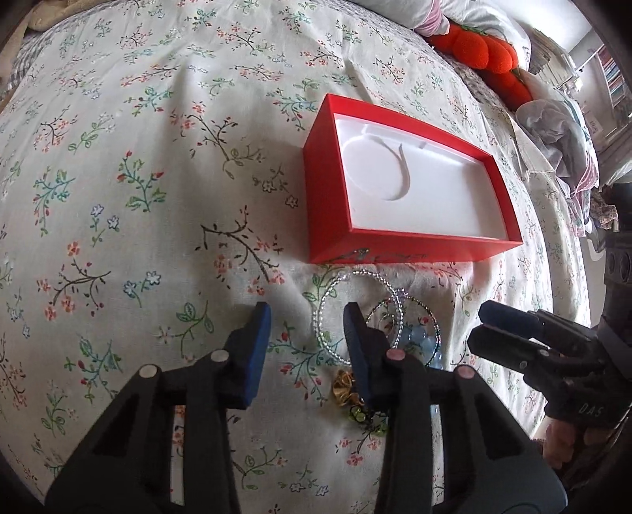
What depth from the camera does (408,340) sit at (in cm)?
15.1

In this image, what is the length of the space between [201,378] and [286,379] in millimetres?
69

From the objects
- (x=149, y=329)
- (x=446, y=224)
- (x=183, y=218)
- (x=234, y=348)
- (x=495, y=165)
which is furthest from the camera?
(x=495, y=165)

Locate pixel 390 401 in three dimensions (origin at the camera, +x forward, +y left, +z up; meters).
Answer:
(0.065, -0.028, -0.050)

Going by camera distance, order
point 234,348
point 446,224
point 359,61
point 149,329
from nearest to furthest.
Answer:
point 234,348
point 149,329
point 446,224
point 359,61

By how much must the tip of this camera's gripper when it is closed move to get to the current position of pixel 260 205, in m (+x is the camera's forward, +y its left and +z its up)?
(0.018, 0.028, 0.062)

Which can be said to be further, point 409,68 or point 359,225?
point 409,68

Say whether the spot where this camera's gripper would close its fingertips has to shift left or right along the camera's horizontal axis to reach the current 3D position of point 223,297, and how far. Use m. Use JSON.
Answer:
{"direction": "left", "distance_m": 0.043}

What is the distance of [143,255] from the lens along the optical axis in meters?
0.116

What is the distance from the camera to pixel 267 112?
173 mm

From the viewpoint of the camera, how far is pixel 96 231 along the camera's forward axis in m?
0.107

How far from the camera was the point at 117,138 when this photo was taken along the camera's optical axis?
12.5cm

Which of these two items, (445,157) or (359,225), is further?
(445,157)

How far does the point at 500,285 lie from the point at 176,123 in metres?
0.344

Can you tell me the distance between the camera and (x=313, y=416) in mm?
120

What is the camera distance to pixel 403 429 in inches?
1.82

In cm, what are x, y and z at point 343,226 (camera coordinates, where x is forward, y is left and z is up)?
(10.5, -1.6, 1.0)

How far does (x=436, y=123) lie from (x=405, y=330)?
28.2cm

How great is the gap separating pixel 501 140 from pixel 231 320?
1.947 ft

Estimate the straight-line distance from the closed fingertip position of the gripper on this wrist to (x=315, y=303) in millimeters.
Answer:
11

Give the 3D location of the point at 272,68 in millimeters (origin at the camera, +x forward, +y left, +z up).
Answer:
(213, 37, 199)

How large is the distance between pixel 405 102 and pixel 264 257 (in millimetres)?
292

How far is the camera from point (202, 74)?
169 millimetres

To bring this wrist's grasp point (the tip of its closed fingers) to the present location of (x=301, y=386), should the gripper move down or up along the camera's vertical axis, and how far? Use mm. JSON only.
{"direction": "down", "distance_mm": 44}

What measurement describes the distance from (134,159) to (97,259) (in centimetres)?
7.2

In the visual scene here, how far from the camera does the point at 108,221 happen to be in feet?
0.367
